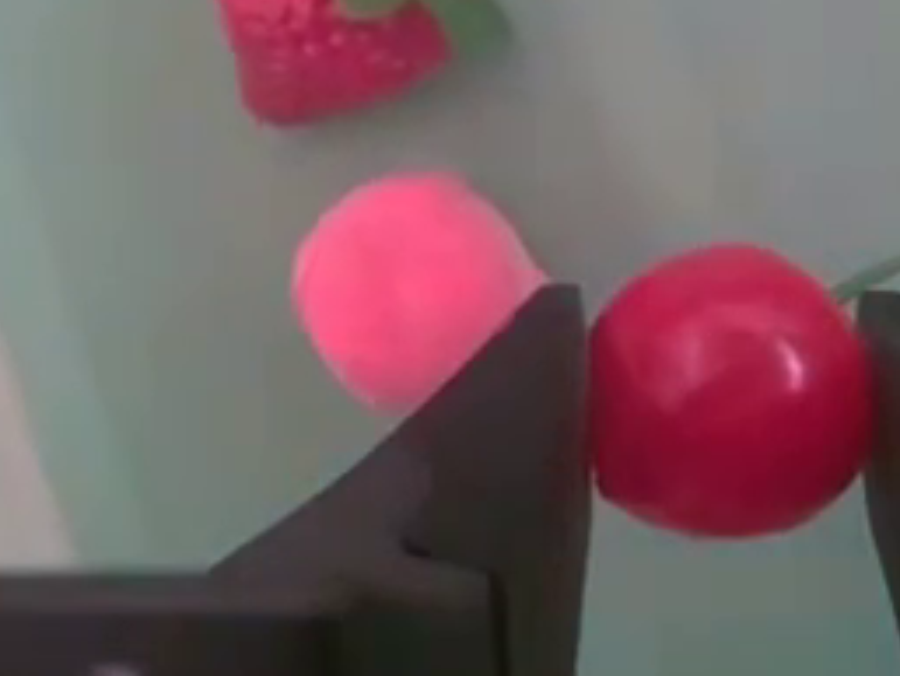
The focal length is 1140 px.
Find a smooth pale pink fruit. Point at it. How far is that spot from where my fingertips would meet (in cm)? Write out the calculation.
Where the fingertips would meet: pixel (707, 370), depth: about 10.9 cm
Smooth pale pink fruit: pixel (414, 271), depth: about 13.3 cm
Ahead = object depth - fingertip depth = 13.3 - 10.9 = 2.4 cm
Right of the fingertips: about -3.2 cm
Down from the fingertips: about -0.7 cm
Straight-line distance = sqrt(ahead^2 + right^2 + down^2) = sqrt(2.4^2 + (-3.2)^2 + (-0.7)^2) = 4.1 cm
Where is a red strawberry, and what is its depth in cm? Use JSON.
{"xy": [355, 5], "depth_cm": 13.4}
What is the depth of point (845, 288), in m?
0.156
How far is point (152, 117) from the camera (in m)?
0.164
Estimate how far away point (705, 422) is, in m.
0.094
